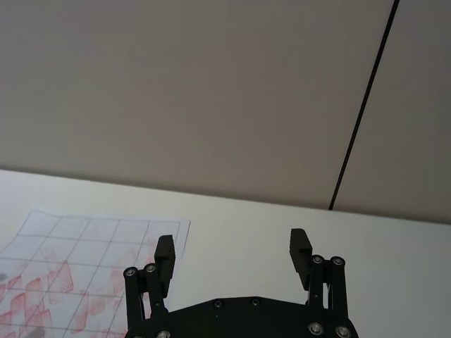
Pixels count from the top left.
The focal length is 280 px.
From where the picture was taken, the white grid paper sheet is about 11.5 inches away.
